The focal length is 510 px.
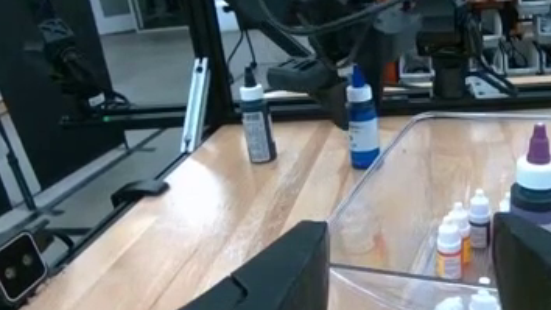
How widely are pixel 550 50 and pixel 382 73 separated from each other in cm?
195.2

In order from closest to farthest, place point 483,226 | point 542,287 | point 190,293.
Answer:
point 542,287 < point 483,226 < point 190,293

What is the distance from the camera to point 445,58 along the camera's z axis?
27.43 inches

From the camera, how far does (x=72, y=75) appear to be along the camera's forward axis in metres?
0.789

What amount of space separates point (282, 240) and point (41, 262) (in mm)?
417

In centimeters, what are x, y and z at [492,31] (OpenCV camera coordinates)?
(99.2, -56.6, 217.5)

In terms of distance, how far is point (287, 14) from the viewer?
44.5 centimetres

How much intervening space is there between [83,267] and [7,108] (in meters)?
2.301

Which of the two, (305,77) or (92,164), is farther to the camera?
(92,164)

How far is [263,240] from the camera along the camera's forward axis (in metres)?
0.467

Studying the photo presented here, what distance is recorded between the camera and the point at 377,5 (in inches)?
18.96

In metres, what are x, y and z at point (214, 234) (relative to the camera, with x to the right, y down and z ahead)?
(-0.055, 0.075, 0.496)

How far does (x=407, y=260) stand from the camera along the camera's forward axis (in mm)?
383

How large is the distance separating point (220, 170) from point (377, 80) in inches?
8.85

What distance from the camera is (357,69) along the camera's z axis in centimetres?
55.1

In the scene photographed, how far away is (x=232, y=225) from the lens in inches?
19.94

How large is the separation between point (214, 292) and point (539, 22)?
2.353 m

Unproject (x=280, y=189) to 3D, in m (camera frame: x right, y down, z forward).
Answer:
(0.008, 0.037, 0.565)

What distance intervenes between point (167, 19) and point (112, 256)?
4105 millimetres

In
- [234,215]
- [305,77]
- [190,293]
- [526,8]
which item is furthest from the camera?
[526,8]

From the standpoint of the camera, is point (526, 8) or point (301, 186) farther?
point (526, 8)

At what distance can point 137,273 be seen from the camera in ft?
1.494
